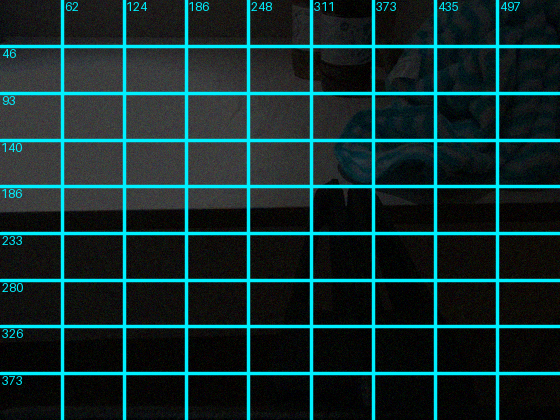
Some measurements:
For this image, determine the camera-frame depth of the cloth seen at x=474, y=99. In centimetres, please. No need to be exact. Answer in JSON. {"answer_cm": 30}
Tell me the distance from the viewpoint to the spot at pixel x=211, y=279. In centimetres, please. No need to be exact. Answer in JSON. {"answer_cm": 34}
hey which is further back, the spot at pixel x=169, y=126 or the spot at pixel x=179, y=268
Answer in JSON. {"answer": "spot at pixel x=169, y=126"}
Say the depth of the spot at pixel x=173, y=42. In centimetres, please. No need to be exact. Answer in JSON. {"answer_cm": 69}
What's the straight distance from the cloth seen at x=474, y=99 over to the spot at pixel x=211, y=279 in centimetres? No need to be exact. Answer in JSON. {"answer_cm": 27}
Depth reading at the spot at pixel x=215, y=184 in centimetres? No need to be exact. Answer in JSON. {"answer_cm": 32}
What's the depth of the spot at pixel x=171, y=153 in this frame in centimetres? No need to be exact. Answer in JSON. {"answer_cm": 37}
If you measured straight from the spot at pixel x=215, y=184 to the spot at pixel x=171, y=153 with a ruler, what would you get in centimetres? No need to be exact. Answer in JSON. {"answer_cm": 7}
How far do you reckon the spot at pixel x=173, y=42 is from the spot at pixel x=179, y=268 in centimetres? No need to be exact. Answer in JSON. {"answer_cm": 51}
